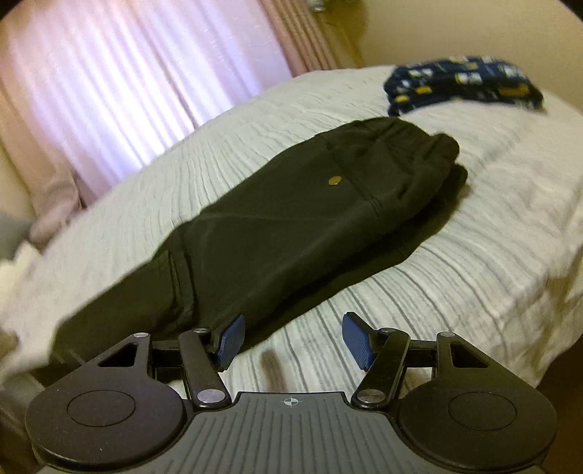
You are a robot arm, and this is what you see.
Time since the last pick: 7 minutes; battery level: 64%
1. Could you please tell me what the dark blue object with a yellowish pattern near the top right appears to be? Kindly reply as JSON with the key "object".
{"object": "pillow"}
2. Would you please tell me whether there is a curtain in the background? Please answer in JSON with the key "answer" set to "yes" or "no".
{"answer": "yes"}
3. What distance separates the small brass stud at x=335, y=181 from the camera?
Around 26.9 centimeters.
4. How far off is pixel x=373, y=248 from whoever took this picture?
Estimated at 20.0 centimeters.
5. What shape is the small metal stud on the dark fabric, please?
Round
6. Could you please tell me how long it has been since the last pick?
7 minutes
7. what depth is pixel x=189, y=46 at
The depth is 115.3 centimeters.
